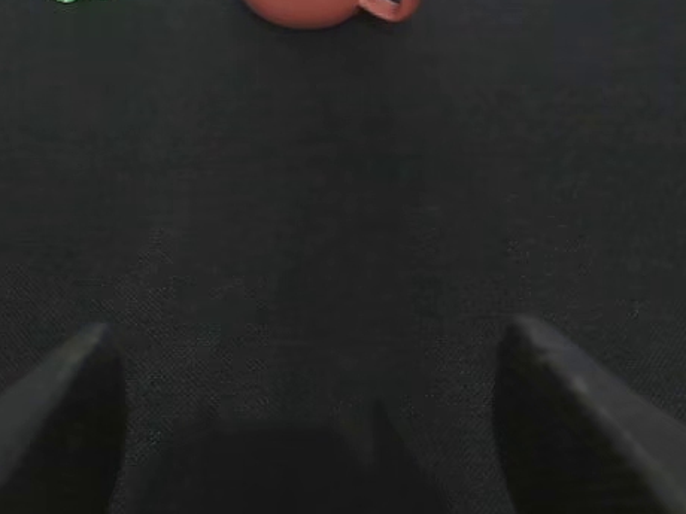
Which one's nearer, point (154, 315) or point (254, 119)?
I'd say point (154, 315).
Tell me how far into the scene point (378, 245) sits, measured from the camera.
Estimated at 10.1 in.
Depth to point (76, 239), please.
Looks like 10.1 in.
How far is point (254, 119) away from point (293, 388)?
It's about 4.6 in.
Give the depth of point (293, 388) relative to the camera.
Its depth is about 8.9 in.
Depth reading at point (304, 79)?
Roughly 11.9 in.
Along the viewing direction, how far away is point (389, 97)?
Roughly 11.7 in.
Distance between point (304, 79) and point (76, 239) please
They're about 4.5 in apart.
